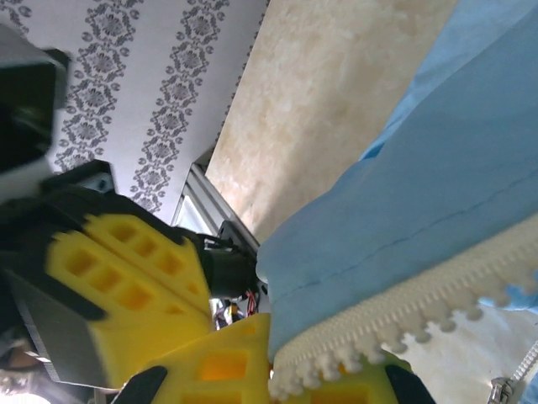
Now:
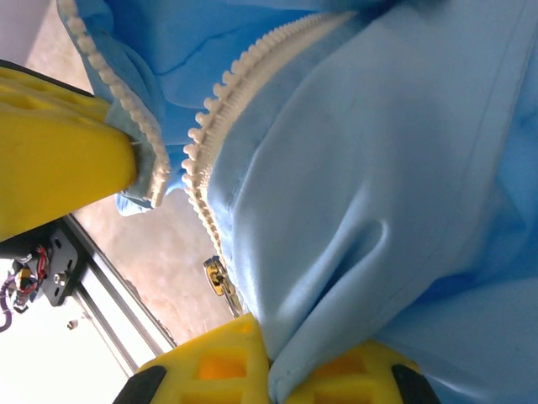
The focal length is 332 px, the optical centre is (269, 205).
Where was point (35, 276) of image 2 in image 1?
[244, 313]
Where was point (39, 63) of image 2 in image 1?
[235, 123]
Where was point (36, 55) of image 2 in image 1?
[233, 117]
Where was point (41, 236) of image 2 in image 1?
[250, 281]
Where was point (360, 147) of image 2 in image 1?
out of view
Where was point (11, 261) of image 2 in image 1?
[219, 295]
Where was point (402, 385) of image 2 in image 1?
on the gripper
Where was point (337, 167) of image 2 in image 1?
out of view
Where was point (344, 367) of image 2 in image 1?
on the gripper
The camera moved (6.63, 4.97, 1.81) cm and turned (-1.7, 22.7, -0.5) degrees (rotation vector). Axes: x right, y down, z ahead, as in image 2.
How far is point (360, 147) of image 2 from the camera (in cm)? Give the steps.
Match in image 1: out of view, so can't triangulate
Depth by eye ≈ 8.6 cm
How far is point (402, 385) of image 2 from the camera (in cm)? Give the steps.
Match in image 1: it moves with the camera, so can't triangulate
Depth by eye ≈ 5.8 cm
